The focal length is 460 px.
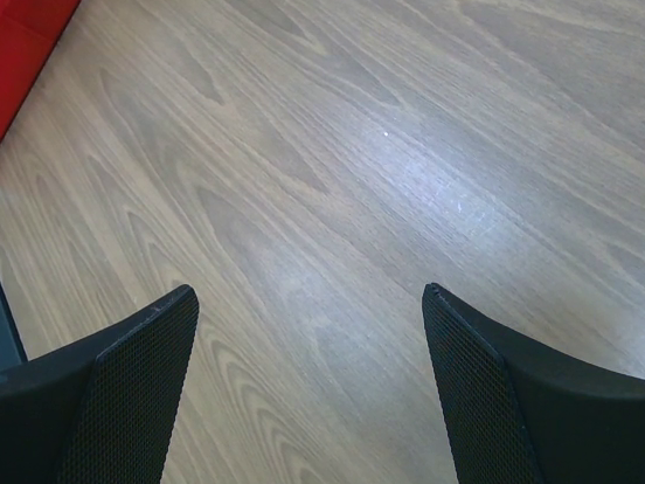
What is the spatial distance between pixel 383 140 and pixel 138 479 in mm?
236

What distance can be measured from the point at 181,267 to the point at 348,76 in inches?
7.56

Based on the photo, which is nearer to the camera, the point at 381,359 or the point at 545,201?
the point at 545,201

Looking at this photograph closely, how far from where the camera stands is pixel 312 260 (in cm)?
30.3

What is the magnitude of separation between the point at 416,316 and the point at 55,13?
0.530 m

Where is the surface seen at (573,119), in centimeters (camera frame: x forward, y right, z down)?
(23.8, 13.2, -6.4)

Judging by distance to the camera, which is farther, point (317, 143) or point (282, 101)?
point (282, 101)

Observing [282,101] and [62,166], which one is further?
[62,166]

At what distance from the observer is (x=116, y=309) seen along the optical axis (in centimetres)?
39.3

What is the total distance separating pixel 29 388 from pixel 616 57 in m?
0.281

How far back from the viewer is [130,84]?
1.460 ft

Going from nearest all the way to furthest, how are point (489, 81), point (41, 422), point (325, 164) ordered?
point (41, 422) → point (489, 81) → point (325, 164)

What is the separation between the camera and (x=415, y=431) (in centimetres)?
24.9

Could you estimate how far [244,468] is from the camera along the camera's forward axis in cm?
29.9

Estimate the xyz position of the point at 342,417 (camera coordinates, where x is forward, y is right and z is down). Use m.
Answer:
(0.272, 0.012, 0.104)

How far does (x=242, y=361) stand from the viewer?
0.316m

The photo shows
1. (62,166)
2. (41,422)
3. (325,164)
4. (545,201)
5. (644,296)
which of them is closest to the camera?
(41,422)

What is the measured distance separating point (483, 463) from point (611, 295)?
0.524 feet

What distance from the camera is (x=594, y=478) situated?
0.194ft

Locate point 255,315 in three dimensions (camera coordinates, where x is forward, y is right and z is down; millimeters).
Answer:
(318, -46, 50)

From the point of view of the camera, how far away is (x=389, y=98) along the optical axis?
0.295 m

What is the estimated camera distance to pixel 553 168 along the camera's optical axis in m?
0.238

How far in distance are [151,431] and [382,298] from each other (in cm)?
18.0
